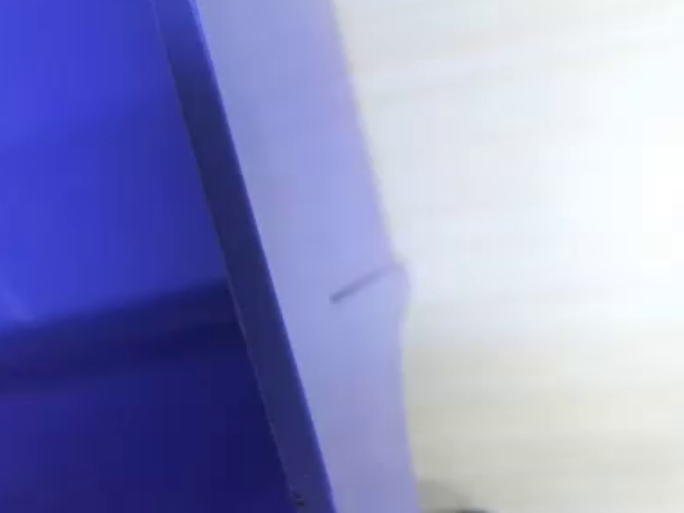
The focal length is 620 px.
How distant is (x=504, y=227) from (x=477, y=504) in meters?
0.042

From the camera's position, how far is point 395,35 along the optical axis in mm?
93

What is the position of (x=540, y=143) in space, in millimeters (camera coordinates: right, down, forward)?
(27, -15, 89)

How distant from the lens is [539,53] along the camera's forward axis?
0.293 feet

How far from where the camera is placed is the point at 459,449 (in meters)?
0.093

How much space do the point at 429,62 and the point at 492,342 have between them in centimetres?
4.1

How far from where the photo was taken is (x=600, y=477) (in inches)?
3.51

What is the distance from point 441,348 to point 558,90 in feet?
0.128

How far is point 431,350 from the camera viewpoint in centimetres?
9.3

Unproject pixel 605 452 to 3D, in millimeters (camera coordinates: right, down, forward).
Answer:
(38, 29, 89)

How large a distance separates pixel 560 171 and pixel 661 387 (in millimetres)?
34

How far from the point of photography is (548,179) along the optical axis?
8.9 centimetres

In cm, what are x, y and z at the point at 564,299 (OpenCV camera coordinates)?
(3.2, 0.6, 8.9)

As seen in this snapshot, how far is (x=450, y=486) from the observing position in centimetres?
9.3

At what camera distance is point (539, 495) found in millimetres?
91

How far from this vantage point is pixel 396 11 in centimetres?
9.2
